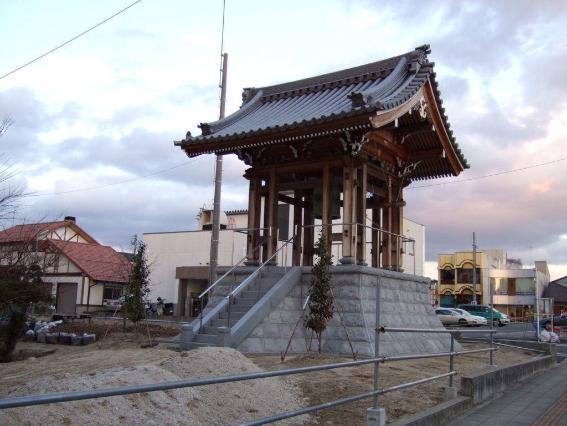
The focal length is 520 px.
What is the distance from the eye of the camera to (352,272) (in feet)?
42.0

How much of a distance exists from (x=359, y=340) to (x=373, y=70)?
865cm

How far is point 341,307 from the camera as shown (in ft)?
41.4

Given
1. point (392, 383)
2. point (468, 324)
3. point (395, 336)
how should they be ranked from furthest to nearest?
1. point (468, 324)
2. point (395, 336)
3. point (392, 383)

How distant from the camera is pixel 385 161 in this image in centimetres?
1541

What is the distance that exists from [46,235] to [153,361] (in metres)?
11.1

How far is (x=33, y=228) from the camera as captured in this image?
16.0 meters

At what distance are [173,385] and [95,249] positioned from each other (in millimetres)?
42021

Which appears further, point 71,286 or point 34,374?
point 71,286

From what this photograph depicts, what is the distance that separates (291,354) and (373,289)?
3117 mm

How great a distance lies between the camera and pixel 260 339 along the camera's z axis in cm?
1157

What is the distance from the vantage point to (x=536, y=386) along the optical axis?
11023mm

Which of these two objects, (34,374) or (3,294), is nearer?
(34,374)

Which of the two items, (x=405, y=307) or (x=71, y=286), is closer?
(x=405, y=307)

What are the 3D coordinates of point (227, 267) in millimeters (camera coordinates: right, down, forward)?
(-1632, 1568, 15008)

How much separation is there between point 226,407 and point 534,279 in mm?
62442

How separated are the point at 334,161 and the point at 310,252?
3562mm

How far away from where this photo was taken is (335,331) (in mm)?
12227

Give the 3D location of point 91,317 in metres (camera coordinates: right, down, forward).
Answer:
(-9.63, 5.22, 25.86)

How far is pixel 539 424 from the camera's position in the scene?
7230 mm

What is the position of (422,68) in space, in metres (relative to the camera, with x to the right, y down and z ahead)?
(3.95, -4.10, 14.67)

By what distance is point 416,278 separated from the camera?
627 inches

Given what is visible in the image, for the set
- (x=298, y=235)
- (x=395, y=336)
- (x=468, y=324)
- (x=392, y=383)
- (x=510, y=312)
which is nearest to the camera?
(x=392, y=383)
